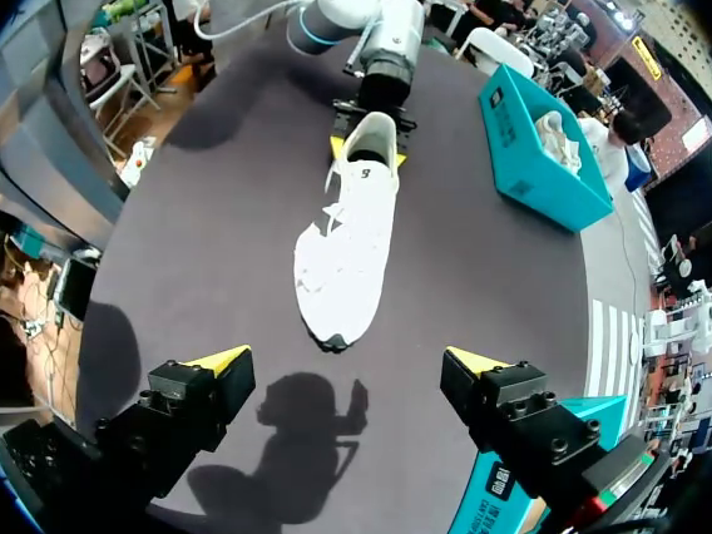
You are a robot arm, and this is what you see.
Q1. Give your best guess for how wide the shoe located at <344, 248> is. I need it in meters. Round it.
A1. A gripper closing on the shoe located at <344, 248> needs an opening of about 0.09 meters.

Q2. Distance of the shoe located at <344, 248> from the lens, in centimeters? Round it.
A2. Relative to the camera, the shoe located at <344, 248> sits at a depth of 27 centimeters.

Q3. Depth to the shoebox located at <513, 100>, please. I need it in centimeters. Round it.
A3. The z-distance from the camera to the shoebox located at <513, 100> is 42 centimeters.

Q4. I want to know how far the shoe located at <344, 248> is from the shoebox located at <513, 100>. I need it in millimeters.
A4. The vector from the shoe located at <344, 248> to the shoebox located at <513, 100> has a length of 514 millimeters.

